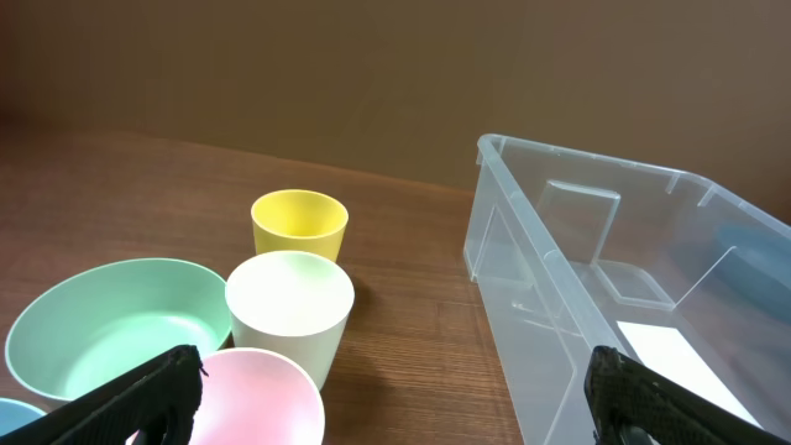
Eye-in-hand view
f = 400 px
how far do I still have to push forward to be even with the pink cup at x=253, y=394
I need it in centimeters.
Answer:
Looks like 7.6 centimeters.
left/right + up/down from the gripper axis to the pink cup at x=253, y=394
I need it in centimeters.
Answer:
It's 7.3 centimeters to the left and 9.9 centimeters down in the gripper's frame.
